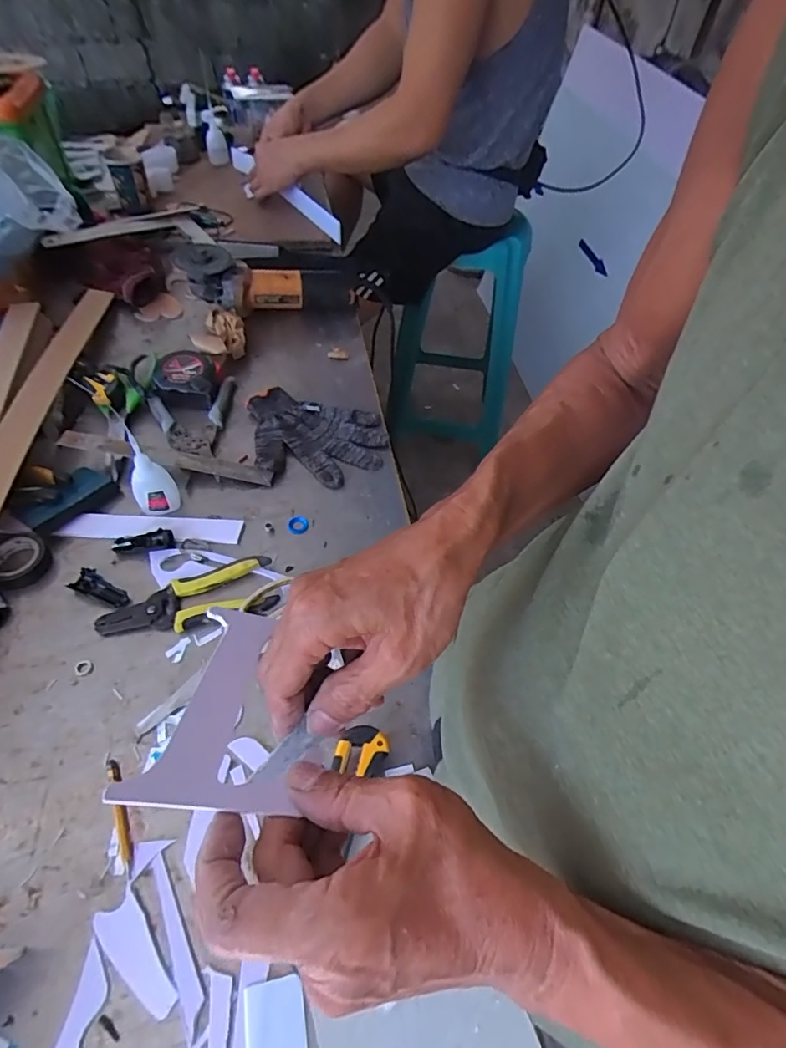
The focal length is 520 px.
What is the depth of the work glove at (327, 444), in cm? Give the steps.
Edge pixels: (247, 410), (389, 448)
Physical span parallel to the image plane ≈ 19.3 cm
Span in the image = √((389 - 247)² + (448 - 410)²) = 147 px
Distance from the camera = focal length · physical span / span in the image = 520 · 19.3 / 147 = 68.3 cm
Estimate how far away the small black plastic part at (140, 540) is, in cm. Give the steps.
Edge pixels: (111, 545), (174, 537)
Physical span parallel to the image plane ≈ 7.0 cm
Span in the image = √((174 - 111)² + (545 - 537)²) = 64 px
Distance from the camera = focal length · physical span / span in the image = 520 · 7.0 / 64 = 56.9 cm
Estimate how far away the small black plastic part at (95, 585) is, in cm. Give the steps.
Edge pixels: (75, 580), (130, 603)
Physical span parallel to the image plane ≈ 6.2 cm
Span in the image = √((130 - 75)² + (603 - 580)²) = 60 px
Distance from the camera = focal length · physical span / span in the image = 520 · 6.2 / 60 = 53.7 cm
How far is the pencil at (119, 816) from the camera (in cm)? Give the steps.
Edge pixels: (113, 759), (128, 874)
Physical span parallel to the image plane ≈ 9.4 cm
Span in the image = √((128 - 113)² + (874 - 759)²) = 116 px
Distance from the camera = focal length · physical span / span in the image = 520 · 9.4 / 116 = 42.1 cm
